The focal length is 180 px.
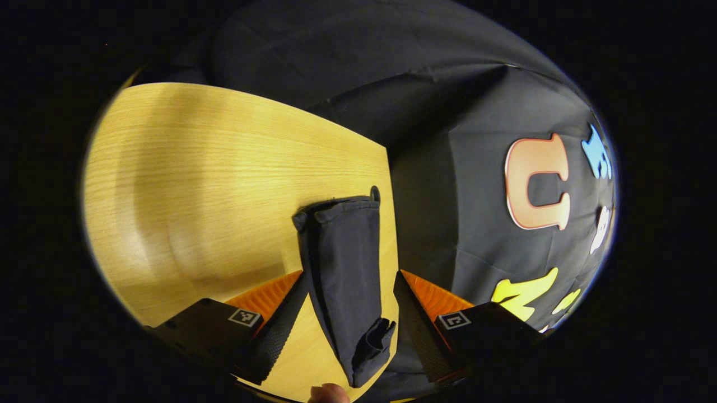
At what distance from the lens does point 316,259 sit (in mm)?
215

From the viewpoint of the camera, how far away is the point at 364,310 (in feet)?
1.04

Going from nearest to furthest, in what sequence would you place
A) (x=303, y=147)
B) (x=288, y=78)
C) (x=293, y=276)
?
(x=293, y=276) < (x=303, y=147) < (x=288, y=78)

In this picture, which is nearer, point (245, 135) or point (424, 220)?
point (245, 135)

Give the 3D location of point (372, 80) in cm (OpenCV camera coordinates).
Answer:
(4.3, -41.0, 40.6)

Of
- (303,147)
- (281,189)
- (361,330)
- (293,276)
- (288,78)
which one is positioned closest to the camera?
(293,276)

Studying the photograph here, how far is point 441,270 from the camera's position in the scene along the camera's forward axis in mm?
453

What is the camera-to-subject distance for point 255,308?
0.07 m

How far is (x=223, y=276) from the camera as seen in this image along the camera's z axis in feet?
0.36

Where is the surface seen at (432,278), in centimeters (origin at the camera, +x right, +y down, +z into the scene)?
(22.8, 25.8, 47.0)

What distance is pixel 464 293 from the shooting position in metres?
0.42

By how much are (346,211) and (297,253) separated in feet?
0.34

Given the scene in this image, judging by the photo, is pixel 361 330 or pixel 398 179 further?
pixel 398 179

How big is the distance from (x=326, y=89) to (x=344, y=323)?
666 mm

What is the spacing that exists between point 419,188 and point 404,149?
137mm

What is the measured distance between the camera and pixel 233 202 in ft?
0.42

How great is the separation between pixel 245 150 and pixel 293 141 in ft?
0.23

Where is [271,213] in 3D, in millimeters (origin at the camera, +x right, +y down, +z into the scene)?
(-87, 11, 166)

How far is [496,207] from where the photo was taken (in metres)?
0.37

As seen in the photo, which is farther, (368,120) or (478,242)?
(368,120)

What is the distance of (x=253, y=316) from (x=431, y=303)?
100mm

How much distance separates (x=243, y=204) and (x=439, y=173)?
0.44 metres

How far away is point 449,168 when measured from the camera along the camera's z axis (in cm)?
41.0
